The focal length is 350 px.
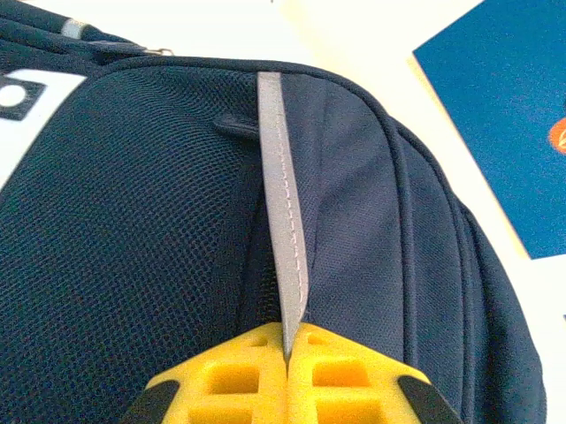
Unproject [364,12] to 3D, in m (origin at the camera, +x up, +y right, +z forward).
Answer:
(0.320, 0.131, 0.559)

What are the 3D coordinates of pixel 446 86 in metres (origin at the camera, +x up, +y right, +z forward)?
(0.196, 0.257, 0.546)

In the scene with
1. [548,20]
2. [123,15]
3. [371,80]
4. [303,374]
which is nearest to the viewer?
[303,374]

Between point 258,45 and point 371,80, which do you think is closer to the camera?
point 258,45

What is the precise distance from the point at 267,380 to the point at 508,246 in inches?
27.14

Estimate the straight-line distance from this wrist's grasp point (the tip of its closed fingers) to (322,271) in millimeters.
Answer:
27

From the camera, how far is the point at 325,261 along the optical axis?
117 mm

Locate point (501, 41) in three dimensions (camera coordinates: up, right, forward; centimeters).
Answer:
(23.6, 30.3, 47.9)

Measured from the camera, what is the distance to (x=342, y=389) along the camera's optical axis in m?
0.060

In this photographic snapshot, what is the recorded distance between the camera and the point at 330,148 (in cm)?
13.4

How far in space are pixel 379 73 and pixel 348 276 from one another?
21.89 inches

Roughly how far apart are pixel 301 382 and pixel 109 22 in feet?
1.410

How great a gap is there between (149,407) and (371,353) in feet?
0.143

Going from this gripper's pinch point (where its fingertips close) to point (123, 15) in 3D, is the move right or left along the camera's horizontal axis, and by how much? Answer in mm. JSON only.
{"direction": "left", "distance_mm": 180}

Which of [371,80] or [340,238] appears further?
[371,80]

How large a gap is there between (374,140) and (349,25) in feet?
1.710

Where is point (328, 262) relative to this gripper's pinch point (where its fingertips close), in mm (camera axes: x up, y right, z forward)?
(17, 13, 24)

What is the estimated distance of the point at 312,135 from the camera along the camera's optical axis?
0.124 metres

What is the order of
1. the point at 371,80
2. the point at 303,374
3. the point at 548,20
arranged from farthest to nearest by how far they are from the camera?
the point at 371,80
the point at 548,20
the point at 303,374

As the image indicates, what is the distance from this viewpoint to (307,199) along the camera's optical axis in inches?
4.47

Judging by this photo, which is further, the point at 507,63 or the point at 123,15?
the point at 507,63

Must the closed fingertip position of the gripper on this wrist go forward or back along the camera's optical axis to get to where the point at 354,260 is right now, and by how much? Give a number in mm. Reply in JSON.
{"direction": "forward", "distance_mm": 31}

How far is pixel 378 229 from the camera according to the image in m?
0.137

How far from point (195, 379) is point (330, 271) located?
6.2cm

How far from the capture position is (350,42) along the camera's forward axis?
1.951ft

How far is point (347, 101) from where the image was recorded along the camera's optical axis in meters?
0.145

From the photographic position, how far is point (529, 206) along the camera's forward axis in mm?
566
